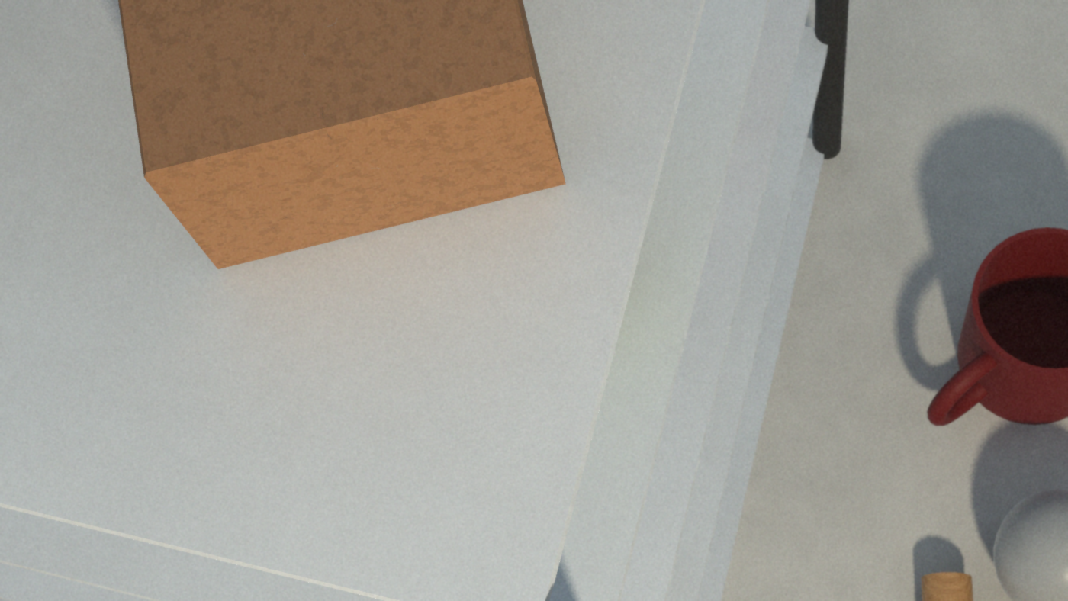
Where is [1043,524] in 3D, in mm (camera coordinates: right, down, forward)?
(243, 107, 909)

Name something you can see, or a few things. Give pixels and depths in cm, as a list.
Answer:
- mug (1021, 328): 100.3 cm

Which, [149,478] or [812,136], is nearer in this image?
[149,478]

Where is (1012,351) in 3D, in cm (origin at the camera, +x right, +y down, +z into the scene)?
(25.1, 2.7, 100.0)

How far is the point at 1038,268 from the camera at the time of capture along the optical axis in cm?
97.7

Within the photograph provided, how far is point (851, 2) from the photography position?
3.558 ft

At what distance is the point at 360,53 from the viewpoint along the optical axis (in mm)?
443

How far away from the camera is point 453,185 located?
47.9 cm

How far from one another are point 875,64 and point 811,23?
4.4cm

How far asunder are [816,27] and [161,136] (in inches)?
21.05

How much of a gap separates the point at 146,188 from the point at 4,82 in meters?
0.055

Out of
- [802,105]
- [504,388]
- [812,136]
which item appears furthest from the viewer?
[812,136]

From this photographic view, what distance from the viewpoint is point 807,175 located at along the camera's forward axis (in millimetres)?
1045

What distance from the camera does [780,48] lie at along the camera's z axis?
2.577 feet

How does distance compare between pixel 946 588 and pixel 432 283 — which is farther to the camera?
pixel 946 588

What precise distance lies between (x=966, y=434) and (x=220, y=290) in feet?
1.930

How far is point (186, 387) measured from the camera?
48.7 centimetres

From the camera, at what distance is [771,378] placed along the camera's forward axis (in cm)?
100.9
